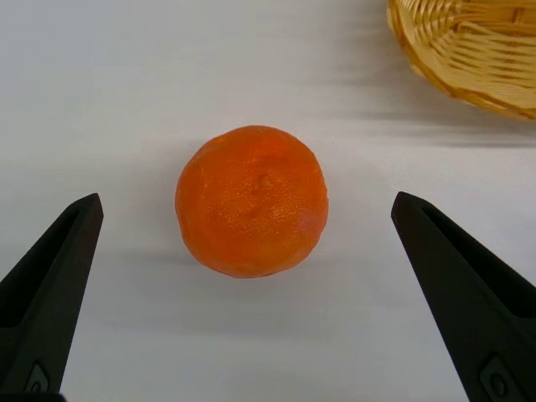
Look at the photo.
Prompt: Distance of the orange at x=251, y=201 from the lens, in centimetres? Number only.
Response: 16.4

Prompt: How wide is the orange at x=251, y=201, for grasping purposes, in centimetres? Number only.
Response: 6.9

